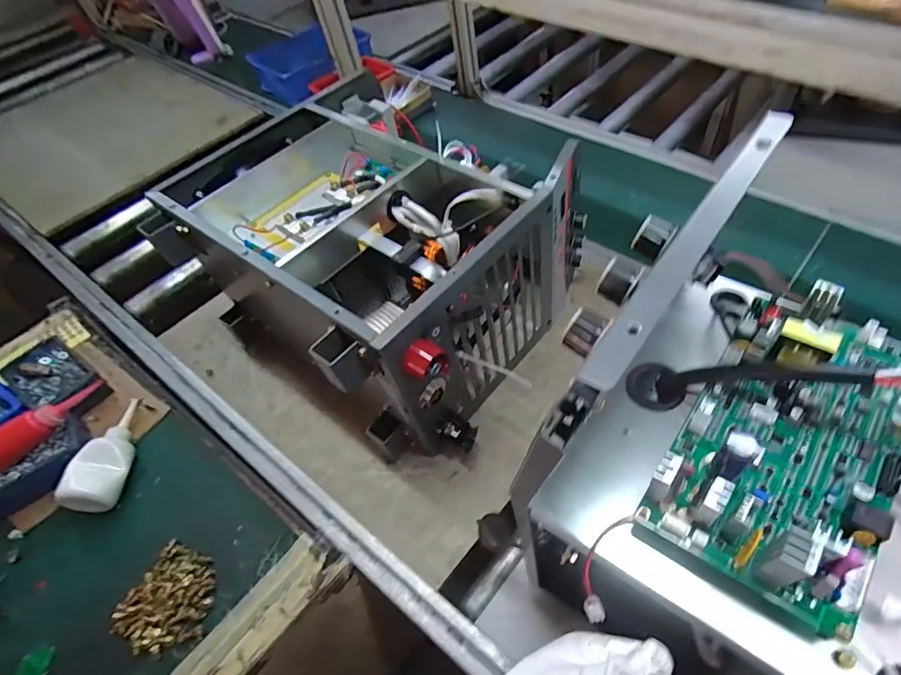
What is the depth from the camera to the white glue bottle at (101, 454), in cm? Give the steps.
Edges: (134, 398), (80, 512)
Physical size across the line of sight ≈ 17.8 cm
Size in pixels = √((134 - 80)² + (512 - 398)²) = 126 px
Focal length ≈ 470 px
Distance = focal length · physical size / size in pixels = 470 · 17.8 / 126 = 66.4 cm
